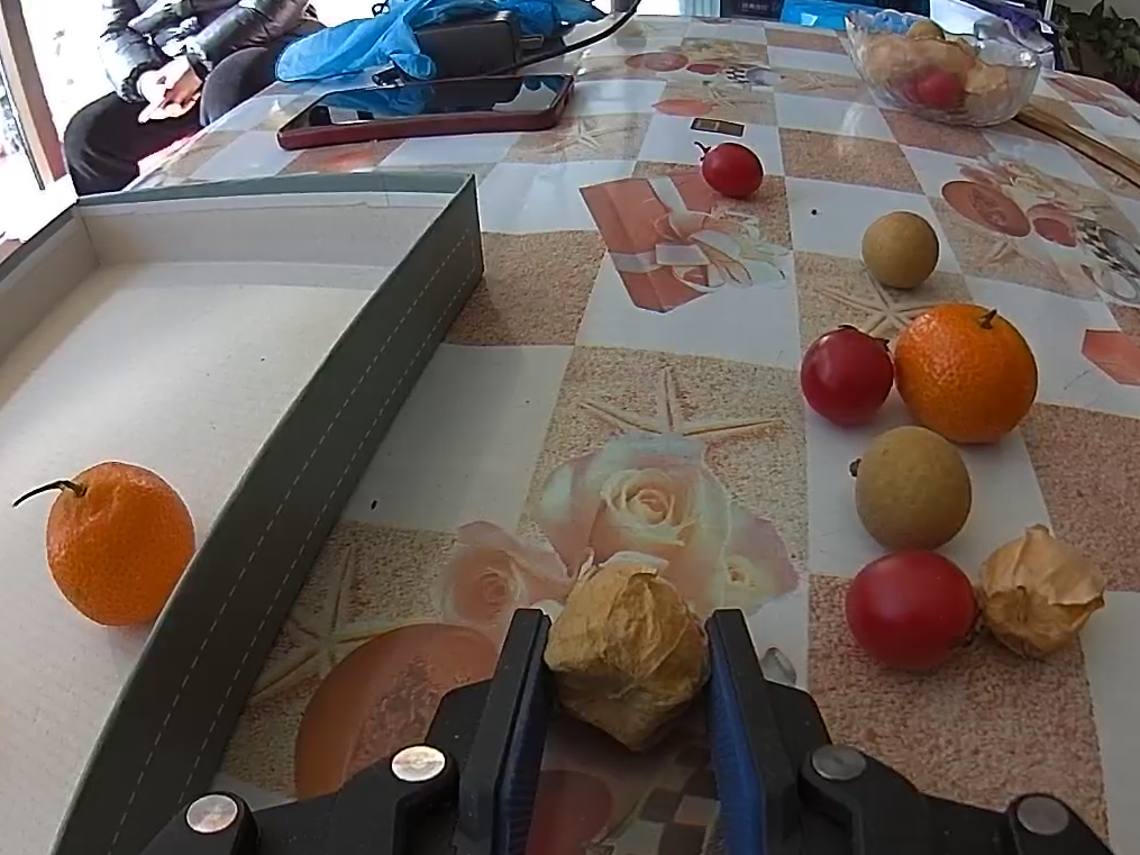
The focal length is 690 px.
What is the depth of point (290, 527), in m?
0.128
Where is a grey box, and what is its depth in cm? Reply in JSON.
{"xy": [373, 380], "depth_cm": 15.6}
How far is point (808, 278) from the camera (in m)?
0.216
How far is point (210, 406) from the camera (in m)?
0.175
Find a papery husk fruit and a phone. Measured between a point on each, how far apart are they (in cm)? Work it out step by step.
Papery husk fruit: at (629, 670), depth ~ 10.2 cm
Phone: at (428, 109), depth ~ 32.5 cm
Offset across the image ~ 24.4 cm
Depth offset = 32.5 - 10.2 = 22.3 cm
Straight-line distance = sqrt(offset across the image**2 + depth offset**2) = sqrt(24.4**2 + 22.3**2) = 33.1 cm
